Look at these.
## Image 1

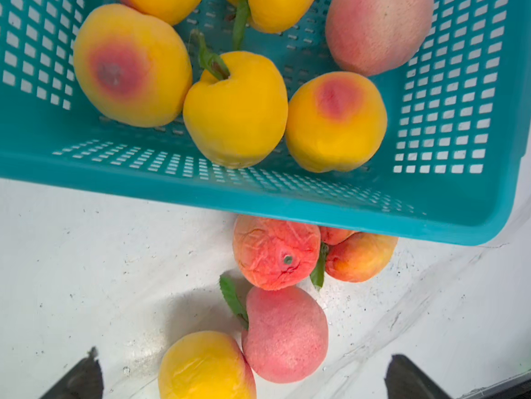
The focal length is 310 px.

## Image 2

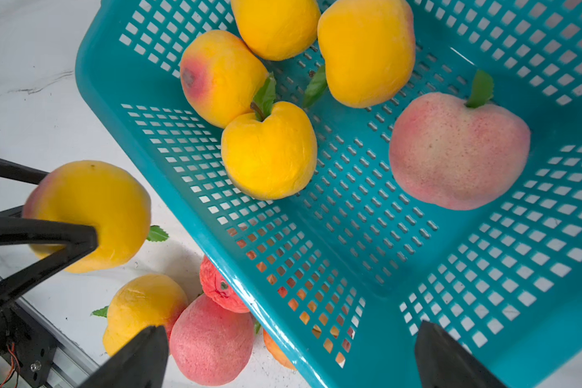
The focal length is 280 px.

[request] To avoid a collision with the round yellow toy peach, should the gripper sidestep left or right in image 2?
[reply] Right
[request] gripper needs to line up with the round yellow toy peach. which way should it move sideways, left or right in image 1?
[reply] Left
